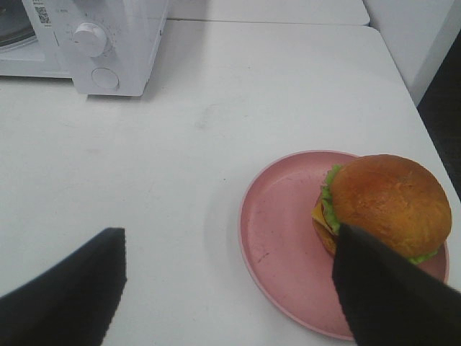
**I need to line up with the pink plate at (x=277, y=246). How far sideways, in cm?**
About 5.5 cm to the right, I think.

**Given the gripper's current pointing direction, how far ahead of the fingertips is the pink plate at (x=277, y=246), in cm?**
Estimated 22.4 cm.

